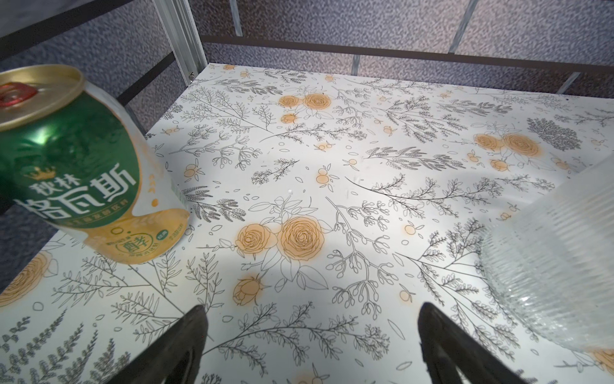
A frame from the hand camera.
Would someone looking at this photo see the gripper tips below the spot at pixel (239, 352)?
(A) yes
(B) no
B
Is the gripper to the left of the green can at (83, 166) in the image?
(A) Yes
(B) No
B
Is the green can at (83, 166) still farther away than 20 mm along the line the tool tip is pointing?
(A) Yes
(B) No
A
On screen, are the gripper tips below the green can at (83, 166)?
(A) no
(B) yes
B
